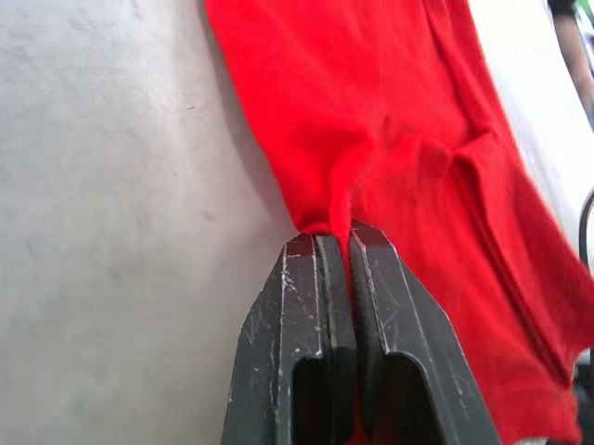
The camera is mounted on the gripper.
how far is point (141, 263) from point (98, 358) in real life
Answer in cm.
2.1

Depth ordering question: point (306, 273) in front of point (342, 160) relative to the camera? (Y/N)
Y

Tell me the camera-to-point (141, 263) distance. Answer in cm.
8.2

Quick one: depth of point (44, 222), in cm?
7.4

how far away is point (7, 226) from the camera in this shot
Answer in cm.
7.0

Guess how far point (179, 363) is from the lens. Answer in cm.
7.9

